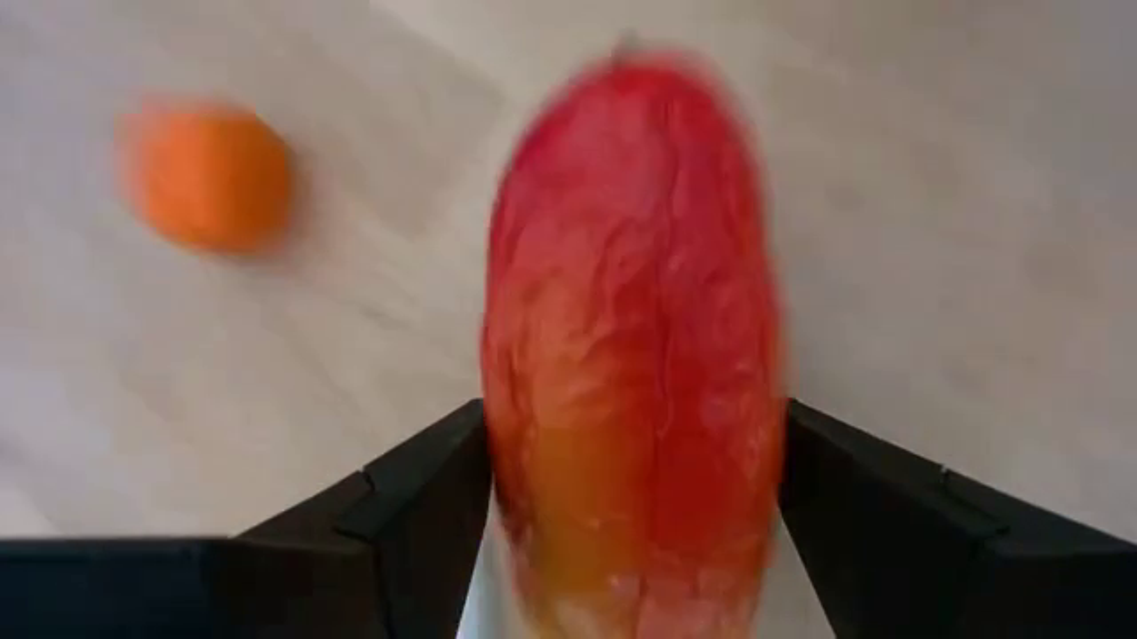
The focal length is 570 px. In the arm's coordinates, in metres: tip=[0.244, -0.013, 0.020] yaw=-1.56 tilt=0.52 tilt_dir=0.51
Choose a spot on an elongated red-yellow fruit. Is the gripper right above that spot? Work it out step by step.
Elongated red-yellow fruit: pixel (633, 347)
Spot straight below the gripper: (627, 418)
Gap right in the image ≈ 0.006 m
Gap up in the image ≈ 0.012 m
Image right, in the arm's axes = (cos(yaw), sin(yaw)) = (cos(-1.56), sin(-1.56)) = (0.011, -1.000)
Image up, in the arm's axes = (-sin(yaw), cos(yaw)) = (1.000, 0.011)
Move = gap right × image right + gap up × image up = 0.006 × (0.011, -1.000) + 0.012 × (1.000, 0.011) = (0.012, -0.006) m
New position = tip + move = (0.244, -0.013) + (0.012, -0.006) = (0.256, -0.019) m
Distance to move = √(0.012² + (-0.006)²) = 0.013 m
Lined up (within 0.02 m)? 0.013 < 0.02, so yes
